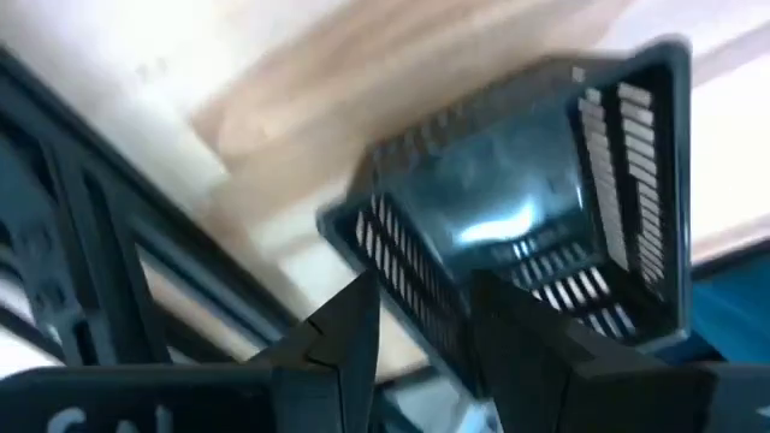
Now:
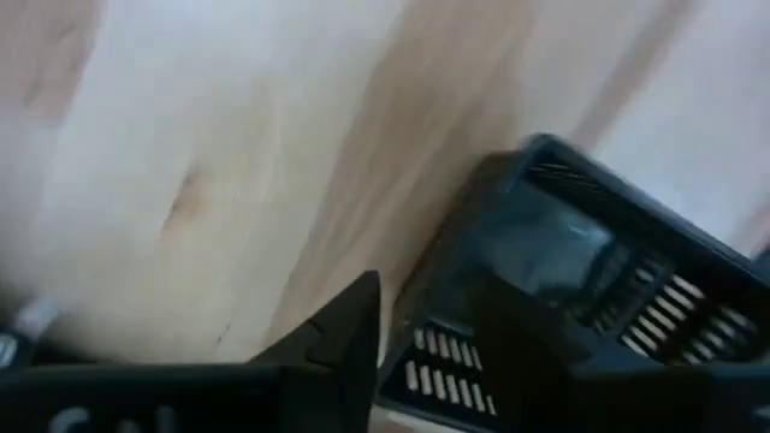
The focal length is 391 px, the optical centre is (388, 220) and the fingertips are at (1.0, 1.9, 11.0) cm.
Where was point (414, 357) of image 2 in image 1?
[367, 213]
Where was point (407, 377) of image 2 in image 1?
[357, 224]
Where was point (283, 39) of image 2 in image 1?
out of view
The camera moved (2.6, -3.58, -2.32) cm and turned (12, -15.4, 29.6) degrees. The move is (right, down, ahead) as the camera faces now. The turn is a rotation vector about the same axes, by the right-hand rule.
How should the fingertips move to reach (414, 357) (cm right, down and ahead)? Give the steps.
In image 1: (367, 213)
Lens distortion: small
Without the rotation = (367, 213) rotated by (-12, 15.4, -29.6) degrees = (490, 278)
Shift in y = 278 - 357 = -79 px
Pixels from centre = 278 - 220 = 58 px
Depth = (focal length × move down - pixels from centre × move ahead) / shift = (391 × (-3.58) - 58 × (-2.32)) / (-79) = (-1399.78 - (-134.56)) / (-79) = -1265.22 / (-79) = 16.0 cm
Right of the camera = (x - centre x) × depth / focal length = (414 - 388) × 16.0 / 391 = 1.1 cm
Down from the camera = (y - centre y) × depth / focal length = (357 - 220) × 16.0 / 391 = 5.6 cm
From the fingertips = (right, down, depth) - fingertips = (1.1, 5.6, 16.0) - (1.0, 1.9, 11.0) = (0.1, 3.7, 5.0) cm
Would closing now pinch that exact spot? no
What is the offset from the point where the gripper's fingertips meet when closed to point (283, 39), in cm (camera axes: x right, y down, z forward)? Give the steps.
In image 1: out of view, so can't triangulate
Estimated depth ≈ 14.8 cm
Right of the camera = (x - centre x) × depth / focal length = (283 - 388) × 14.8 / 391 = -4.0 cm
Down from the camera = (y - centre y) × depth / focal length = (39 - 220) × 14.8 / 391 = -6.9 cm
From the fingertips = (right, down, depth) - fingertips = (-4.0, -6.9, 14.8) - (1.0, 1.9, 11.0) = (-5.0, -8.8, 3.8) cm
Would closing now pinch that exact spot? no
